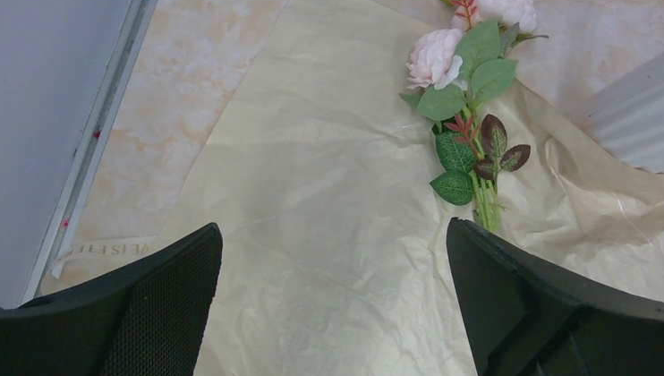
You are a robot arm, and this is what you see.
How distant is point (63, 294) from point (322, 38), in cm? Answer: 35.1 cm
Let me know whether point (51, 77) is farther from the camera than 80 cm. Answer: no
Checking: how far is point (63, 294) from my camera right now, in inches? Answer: 3.1 in
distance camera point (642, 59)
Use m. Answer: 0.376 m
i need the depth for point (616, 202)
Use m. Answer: 0.349 m
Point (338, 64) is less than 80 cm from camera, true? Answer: yes
